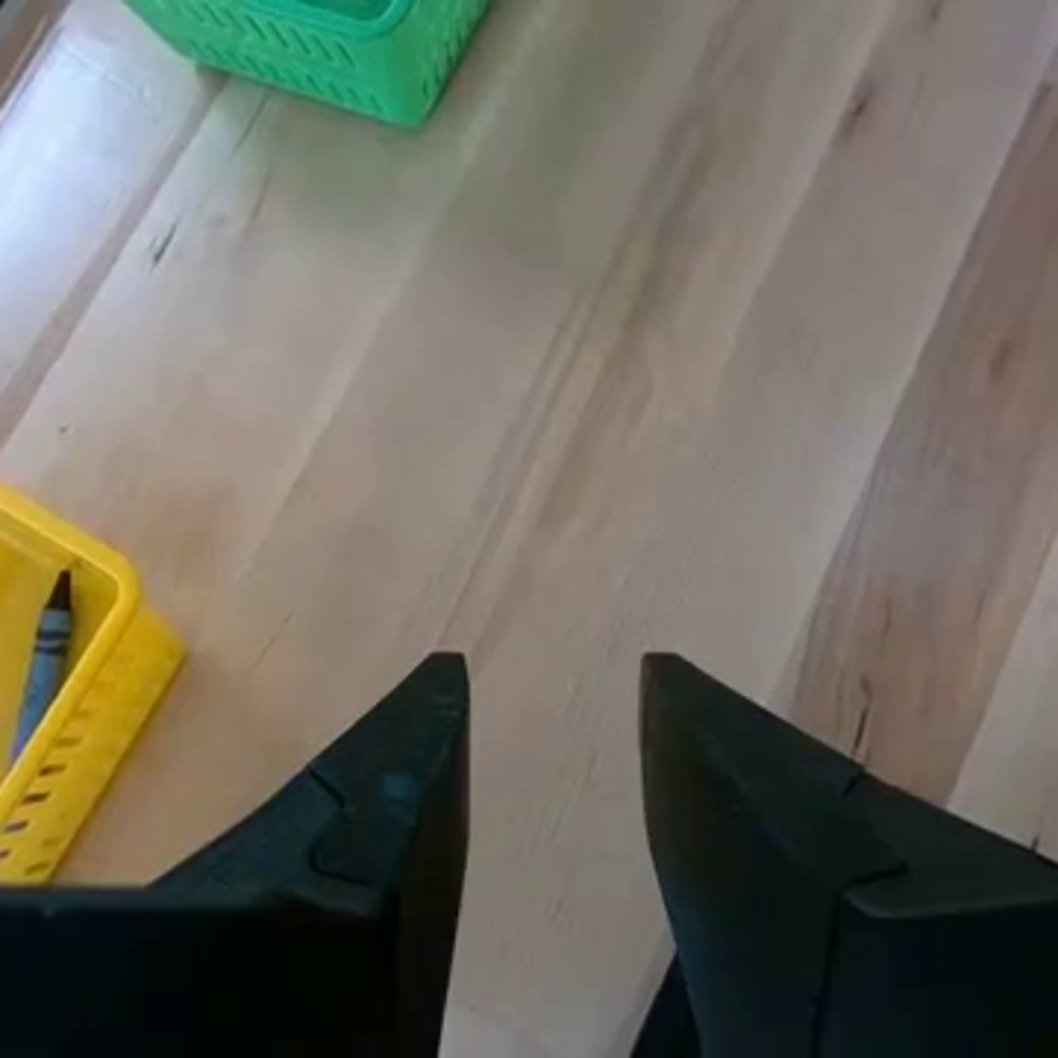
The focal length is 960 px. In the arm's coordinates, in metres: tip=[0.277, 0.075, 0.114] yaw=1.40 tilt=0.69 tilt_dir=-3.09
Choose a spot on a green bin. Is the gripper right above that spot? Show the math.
Green bin: at (362, 54)
Spot straight below the gripper: (616, 778)
Gap right in the picture: about -0.052 m
Gap up in the picture: about 0.176 m
Picture right, in the arm's axes = (cos(yaw), sin(yaw)) = (cos(1.40), sin(1.40)) = (0.170, 0.985)
Picture up, in the arm's axes = (-sin(yaw), cos(yaw)) = (-0.985, 0.170)
Move = gap right * picture right + gap up * picture up = -0.052 * (0.170, 0.985) + 0.176 * (-0.985, 0.170) = (-0.182, -0.021) m
Goal = tip + move = (0.277, 0.075) + (-0.182, -0.021) = (0.095, 0.054) m
Length of the move = sqrt((-0.182)^2 + (-0.021)^2) = 0.183 m
Lined up (within 0.02 m)? 0.183 >= 0.02, so no
